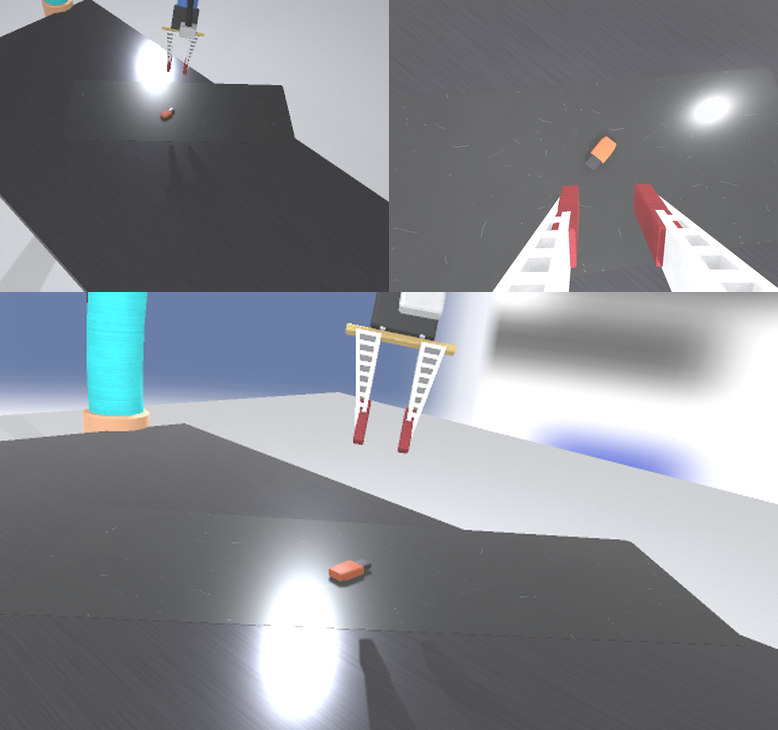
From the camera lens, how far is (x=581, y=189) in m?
0.20

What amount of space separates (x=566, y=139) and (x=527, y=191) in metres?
0.07

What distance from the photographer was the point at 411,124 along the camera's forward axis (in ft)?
0.67

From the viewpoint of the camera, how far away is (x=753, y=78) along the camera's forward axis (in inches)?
9.61

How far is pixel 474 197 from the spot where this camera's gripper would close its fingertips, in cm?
15.3

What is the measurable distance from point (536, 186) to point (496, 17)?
0.697 feet

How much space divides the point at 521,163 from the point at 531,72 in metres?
0.11

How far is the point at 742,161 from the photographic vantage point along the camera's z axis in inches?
8.67

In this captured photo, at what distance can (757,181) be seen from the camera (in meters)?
0.22

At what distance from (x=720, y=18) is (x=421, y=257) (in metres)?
0.45

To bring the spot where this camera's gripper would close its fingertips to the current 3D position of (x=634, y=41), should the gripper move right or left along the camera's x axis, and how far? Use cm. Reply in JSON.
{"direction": "right", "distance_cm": 5.2}

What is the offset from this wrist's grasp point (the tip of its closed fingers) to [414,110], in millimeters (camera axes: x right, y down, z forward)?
(-195, -67, 102)

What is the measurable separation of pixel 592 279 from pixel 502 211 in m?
0.11

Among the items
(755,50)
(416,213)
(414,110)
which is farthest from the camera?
(755,50)

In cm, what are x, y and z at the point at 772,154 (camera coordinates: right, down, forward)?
(22.2, 1.0, 22.4)

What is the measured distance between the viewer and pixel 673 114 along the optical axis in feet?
0.74

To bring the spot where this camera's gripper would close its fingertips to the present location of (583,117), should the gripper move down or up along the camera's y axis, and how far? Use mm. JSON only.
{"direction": "up", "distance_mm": 61}

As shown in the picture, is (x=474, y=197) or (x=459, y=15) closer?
(x=474, y=197)

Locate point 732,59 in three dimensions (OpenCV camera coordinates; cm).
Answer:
(19.3, -11.3, 24.8)

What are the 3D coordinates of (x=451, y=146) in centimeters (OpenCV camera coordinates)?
(-13.9, 0.0, 20.1)

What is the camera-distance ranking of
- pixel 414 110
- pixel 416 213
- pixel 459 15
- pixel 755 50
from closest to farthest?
1. pixel 416 213
2. pixel 414 110
3. pixel 459 15
4. pixel 755 50

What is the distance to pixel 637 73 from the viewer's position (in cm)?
23.4

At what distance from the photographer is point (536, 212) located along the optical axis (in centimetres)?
19.4

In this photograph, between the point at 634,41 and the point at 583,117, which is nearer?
the point at 583,117

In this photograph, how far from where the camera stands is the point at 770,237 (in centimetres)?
20.5
